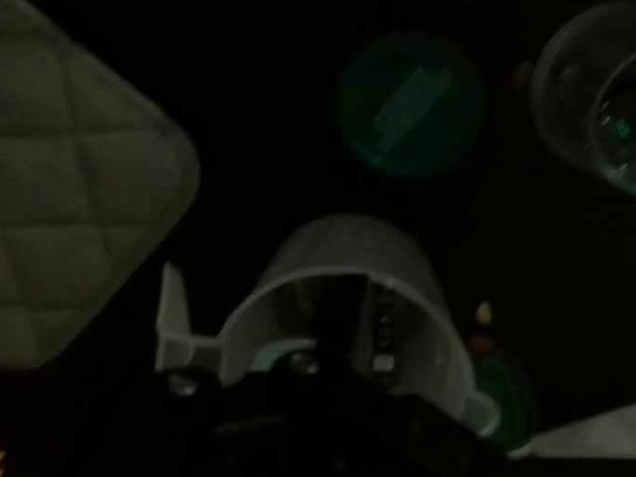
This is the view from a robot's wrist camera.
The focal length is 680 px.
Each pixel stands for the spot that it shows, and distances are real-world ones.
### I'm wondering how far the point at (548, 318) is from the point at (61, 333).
~31.1 cm

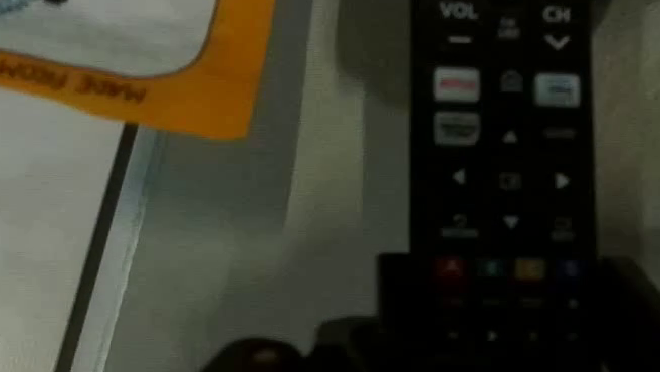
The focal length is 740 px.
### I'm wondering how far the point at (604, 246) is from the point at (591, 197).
~7.6 cm

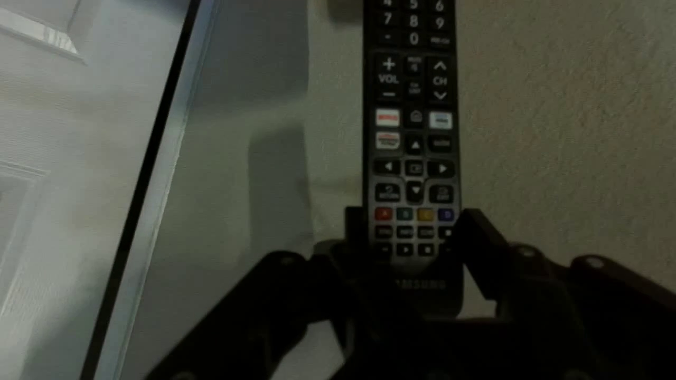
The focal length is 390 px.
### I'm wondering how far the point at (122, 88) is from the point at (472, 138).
~59.4 cm

